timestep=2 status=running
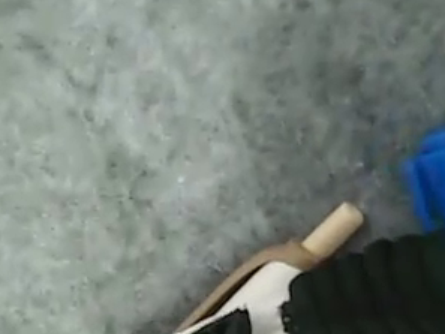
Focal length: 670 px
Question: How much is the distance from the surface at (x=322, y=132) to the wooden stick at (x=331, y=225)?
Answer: 18 mm.

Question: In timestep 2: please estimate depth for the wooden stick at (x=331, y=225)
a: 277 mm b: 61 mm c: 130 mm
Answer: c: 130 mm

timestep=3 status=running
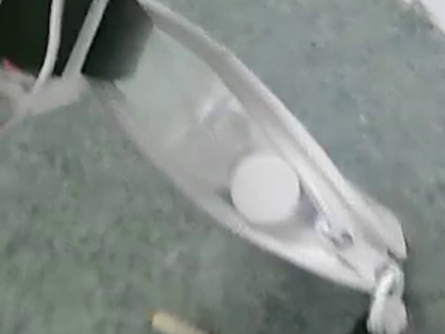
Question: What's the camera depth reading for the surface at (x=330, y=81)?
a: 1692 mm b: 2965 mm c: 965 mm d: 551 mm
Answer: d: 551 mm

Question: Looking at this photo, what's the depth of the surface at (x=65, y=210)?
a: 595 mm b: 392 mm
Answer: b: 392 mm

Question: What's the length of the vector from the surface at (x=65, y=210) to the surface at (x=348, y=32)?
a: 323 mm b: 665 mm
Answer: a: 323 mm

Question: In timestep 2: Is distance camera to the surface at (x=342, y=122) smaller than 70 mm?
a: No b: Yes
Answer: a: No

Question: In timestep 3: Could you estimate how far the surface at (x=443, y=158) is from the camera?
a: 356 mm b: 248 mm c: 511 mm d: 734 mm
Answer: c: 511 mm

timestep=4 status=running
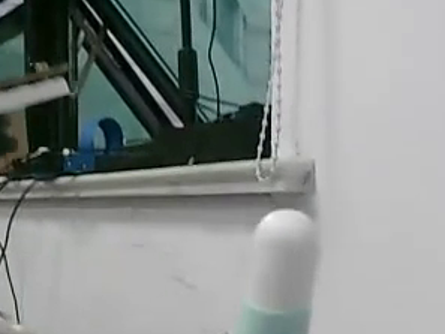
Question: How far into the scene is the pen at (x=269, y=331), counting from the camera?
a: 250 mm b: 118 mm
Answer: b: 118 mm

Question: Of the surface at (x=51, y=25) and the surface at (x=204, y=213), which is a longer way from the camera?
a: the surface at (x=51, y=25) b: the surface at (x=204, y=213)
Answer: a: the surface at (x=51, y=25)

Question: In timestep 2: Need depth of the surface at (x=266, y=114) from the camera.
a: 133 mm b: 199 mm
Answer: a: 133 mm

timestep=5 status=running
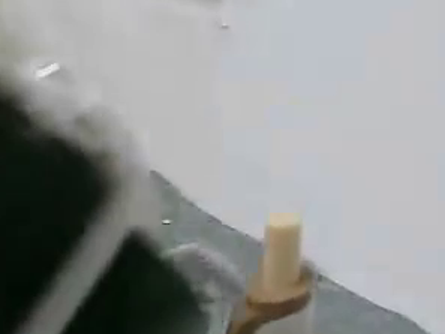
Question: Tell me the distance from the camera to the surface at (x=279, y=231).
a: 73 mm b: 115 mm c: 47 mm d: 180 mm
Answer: b: 115 mm

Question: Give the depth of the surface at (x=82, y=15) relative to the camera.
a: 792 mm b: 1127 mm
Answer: a: 792 mm

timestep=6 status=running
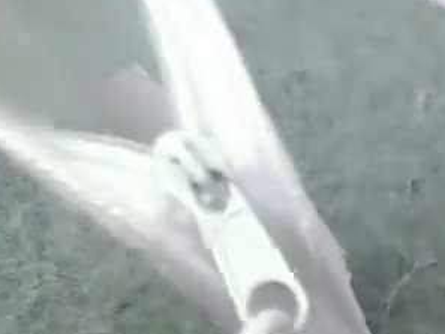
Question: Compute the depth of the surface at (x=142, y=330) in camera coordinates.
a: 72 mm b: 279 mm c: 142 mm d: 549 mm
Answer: b: 279 mm

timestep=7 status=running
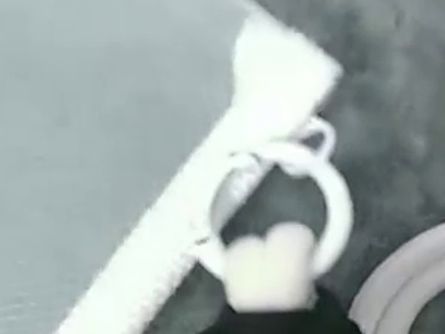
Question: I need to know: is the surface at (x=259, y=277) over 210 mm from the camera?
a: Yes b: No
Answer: b: No

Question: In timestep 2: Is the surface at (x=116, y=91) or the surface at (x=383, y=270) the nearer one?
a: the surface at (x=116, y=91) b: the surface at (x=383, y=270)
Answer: b: the surface at (x=383, y=270)

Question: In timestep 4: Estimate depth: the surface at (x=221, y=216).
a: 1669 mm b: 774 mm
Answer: b: 774 mm

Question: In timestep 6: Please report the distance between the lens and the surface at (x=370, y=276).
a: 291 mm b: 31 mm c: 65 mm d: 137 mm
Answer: a: 291 mm

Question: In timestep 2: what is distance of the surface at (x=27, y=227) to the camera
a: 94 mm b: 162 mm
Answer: b: 162 mm

